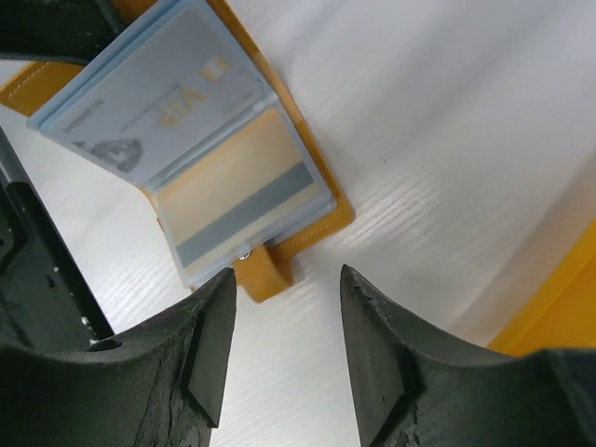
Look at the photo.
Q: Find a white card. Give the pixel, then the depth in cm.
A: (173, 112), 17.4 cm
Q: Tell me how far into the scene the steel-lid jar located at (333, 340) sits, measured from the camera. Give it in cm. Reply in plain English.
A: I can't spot any steel-lid jar.
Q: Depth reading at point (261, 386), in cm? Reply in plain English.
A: Approximately 20.1 cm.
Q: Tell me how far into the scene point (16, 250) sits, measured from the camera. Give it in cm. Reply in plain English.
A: 27.3 cm, roughly.
